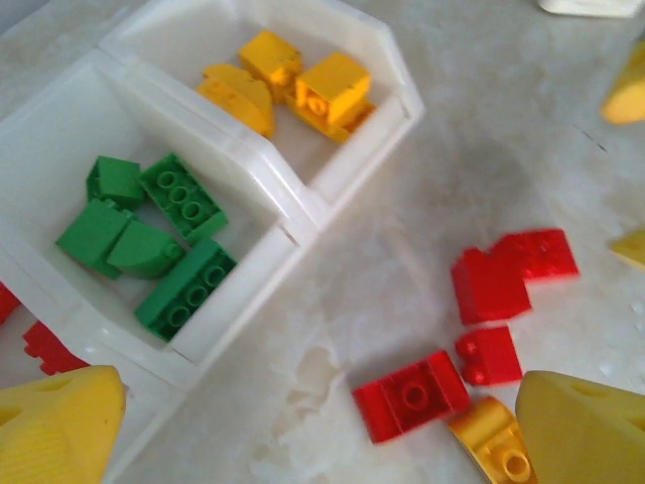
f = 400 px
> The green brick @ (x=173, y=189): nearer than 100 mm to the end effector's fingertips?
no
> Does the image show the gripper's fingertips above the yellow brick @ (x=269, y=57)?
No.
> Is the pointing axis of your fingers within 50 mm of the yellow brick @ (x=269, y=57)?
no
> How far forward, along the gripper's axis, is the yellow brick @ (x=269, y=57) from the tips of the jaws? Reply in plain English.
The yellow brick @ (x=269, y=57): 258 mm.
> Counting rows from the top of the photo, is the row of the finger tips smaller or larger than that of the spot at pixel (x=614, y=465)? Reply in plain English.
The row number is smaller for the finger tips.
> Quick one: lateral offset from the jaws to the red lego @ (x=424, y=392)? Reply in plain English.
Best guess: 60 mm to the right.
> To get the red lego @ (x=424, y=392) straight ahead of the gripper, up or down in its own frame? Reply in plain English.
It's down.
